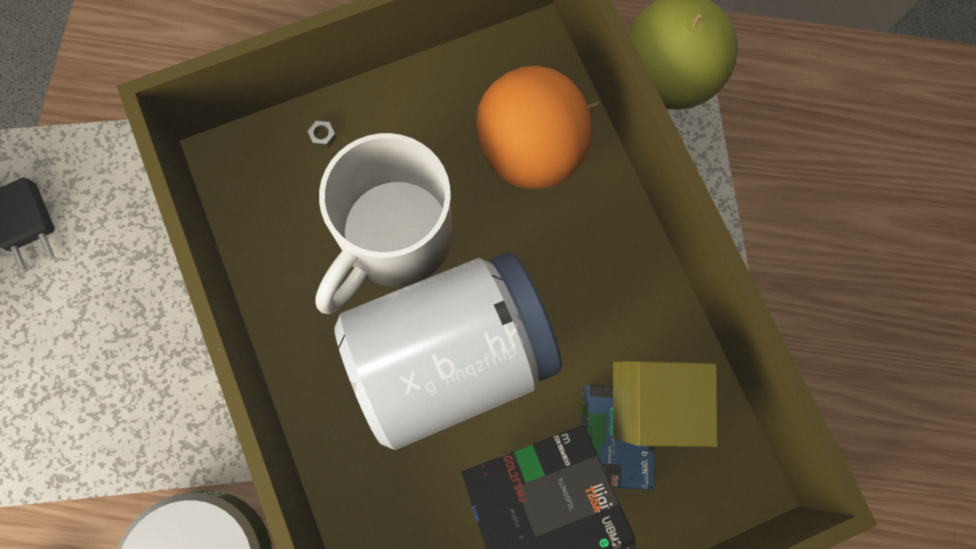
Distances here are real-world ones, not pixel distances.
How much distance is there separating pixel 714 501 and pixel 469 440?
160mm

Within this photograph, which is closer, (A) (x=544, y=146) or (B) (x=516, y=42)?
(A) (x=544, y=146)

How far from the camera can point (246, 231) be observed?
51.0cm

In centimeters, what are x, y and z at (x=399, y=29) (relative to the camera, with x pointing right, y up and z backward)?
(-5.9, 16.3, -50.4)

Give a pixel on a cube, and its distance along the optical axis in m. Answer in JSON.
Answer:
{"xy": [665, 403], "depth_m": 0.424}

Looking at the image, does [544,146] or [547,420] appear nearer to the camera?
[544,146]

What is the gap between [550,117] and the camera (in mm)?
453

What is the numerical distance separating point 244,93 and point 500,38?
0.601 ft

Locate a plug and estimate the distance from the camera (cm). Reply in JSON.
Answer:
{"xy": [24, 219], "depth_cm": 49.7}

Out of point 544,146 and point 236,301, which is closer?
point 544,146

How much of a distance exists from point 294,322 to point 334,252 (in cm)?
5.3

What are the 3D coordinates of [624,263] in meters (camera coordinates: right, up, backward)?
(0.092, 0.007, -0.512)

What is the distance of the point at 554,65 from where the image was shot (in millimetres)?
544

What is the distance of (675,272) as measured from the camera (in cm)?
51.2

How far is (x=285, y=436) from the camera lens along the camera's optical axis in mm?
481

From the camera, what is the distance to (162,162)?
17.81 inches

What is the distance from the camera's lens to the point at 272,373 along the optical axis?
0.490 meters

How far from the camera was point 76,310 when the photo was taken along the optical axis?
498 mm

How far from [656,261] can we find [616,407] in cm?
11.1
